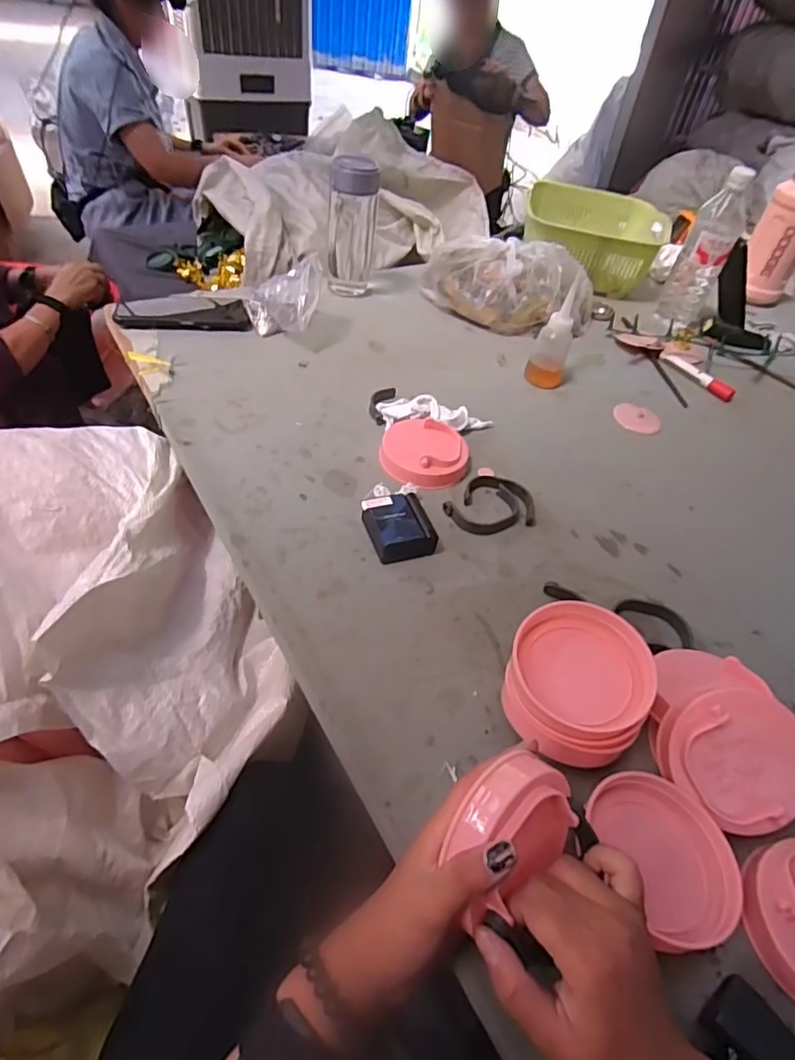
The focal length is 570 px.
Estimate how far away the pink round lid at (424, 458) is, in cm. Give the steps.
Edge pixels: (378, 454), (469, 454)
Real size: about 9.9 cm
Size in pixels = 469 - 378 = 91 px
Distance from the camera = focal length * real size / size in pixels = 570 * 9.9 / 91 = 62.0 cm
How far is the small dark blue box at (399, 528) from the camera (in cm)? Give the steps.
Edge pixels: (389, 493), (419, 558)
Real size: about 6.8 cm
Size in pixels = sqrt((419 - 389)^2 + (558 - 493)^2) = 72 px
Distance from the camera = focal length * real size / size in pixels = 570 * 6.8 / 72 = 53.8 cm
